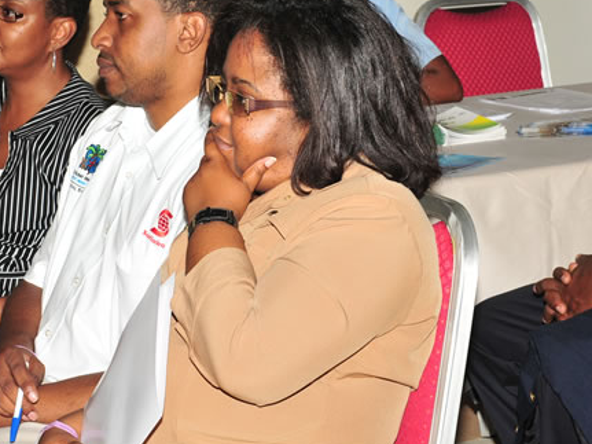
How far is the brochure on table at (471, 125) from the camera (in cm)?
304.1
